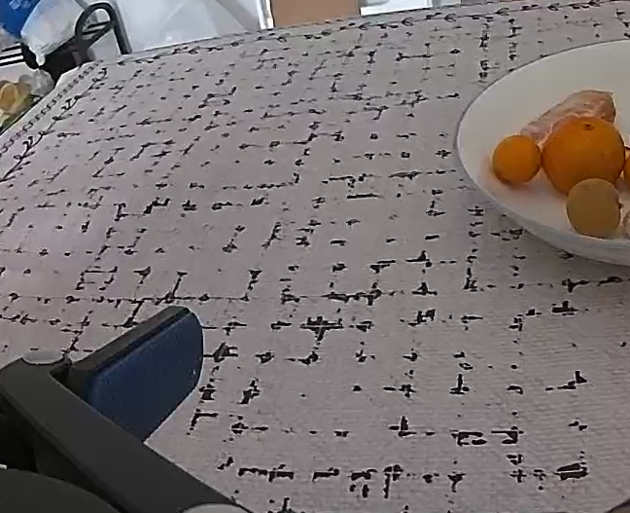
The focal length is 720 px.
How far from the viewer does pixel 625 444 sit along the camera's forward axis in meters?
0.23

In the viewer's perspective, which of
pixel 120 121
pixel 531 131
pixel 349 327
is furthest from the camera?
pixel 120 121

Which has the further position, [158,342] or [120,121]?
[120,121]

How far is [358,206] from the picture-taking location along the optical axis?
398 millimetres

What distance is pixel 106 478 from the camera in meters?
0.07

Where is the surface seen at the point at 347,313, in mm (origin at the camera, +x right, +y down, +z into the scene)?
(14, 26, 330)

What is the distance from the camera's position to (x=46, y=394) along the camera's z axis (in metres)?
0.09

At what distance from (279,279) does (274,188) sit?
3.50 inches

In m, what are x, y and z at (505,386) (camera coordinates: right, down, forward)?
(0.072, 0.052, 0.272)

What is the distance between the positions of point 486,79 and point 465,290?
0.21m

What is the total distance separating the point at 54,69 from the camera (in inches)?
79.85

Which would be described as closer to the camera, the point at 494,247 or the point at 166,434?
the point at 166,434

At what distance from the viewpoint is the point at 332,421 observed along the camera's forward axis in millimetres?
281

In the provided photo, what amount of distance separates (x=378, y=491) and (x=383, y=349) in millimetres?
72

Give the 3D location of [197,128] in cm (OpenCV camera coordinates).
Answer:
(-8.8, -9.2, 52.7)

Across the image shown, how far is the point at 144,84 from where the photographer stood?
638mm

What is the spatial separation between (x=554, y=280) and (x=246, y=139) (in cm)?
24.5

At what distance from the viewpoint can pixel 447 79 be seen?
49.0cm

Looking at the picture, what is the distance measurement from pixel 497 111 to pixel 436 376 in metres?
0.17

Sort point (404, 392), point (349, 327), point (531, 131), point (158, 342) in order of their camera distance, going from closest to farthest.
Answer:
point (158, 342)
point (404, 392)
point (349, 327)
point (531, 131)

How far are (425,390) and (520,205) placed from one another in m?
0.11

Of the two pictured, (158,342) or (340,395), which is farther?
(340,395)

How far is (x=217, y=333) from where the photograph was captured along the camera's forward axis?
34.3 cm
